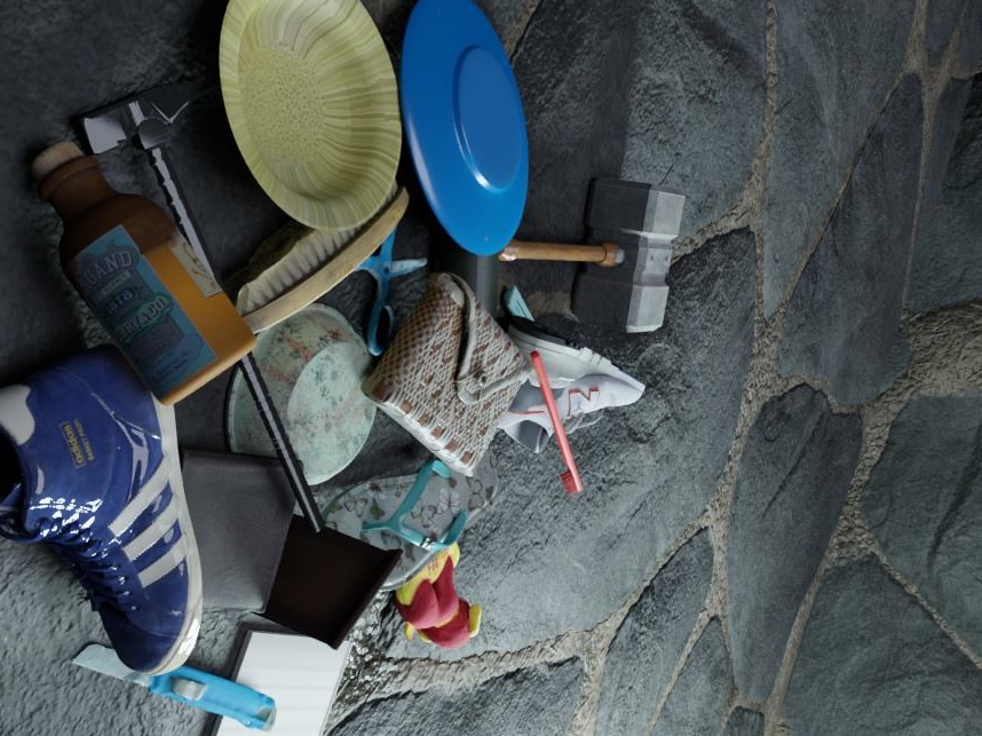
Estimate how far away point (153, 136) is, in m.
0.697
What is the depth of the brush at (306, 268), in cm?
77.6
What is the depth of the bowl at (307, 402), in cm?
82.9
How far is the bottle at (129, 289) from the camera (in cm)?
61.0
